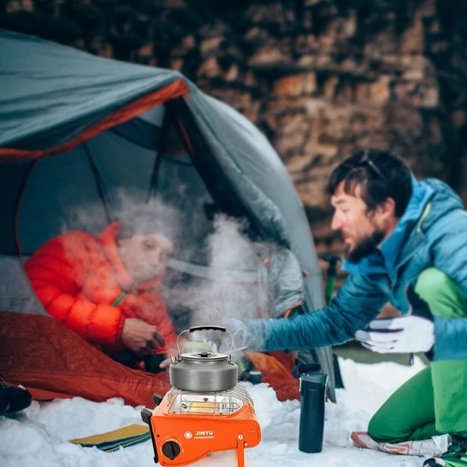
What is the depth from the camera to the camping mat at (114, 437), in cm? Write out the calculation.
Edge pixels: (73, 444), (147, 425)
Physical span across the line of sight ~ 24.2 cm
Span in pixels = sqrt((147 - 73)**2 + (444 - 425)**2) = 76 px
Focal length ~ 520 px
Distance from the camera = focal length * physical span / span in pixels = 520 * 24.2 / 76 = 165.6 cm
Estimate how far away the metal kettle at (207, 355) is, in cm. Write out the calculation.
Edge pixels: (168, 368), (238, 368)
Physical span across the line of sight ~ 16.2 cm
Span in pixels = 238 - 168 = 70 px
Distance from the camera = focal length * physical span / span in pixels = 520 * 16.2 / 70 = 120.3 cm
